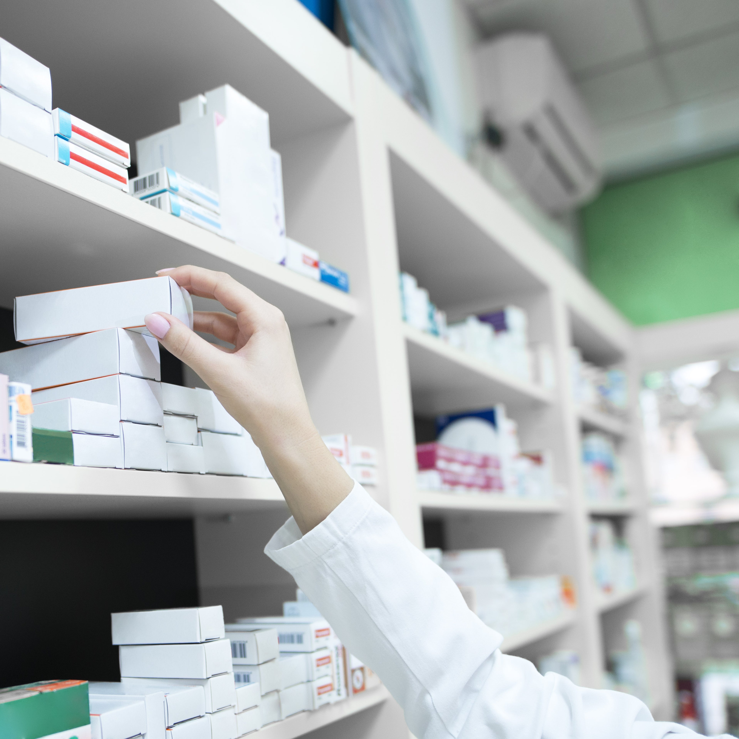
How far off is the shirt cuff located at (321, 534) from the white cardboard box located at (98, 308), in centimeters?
26.3 cm
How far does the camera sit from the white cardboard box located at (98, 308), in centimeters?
98.3 cm
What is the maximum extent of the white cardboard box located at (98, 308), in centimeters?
14.6 cm
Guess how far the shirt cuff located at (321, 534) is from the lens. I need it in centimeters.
94.3 cm
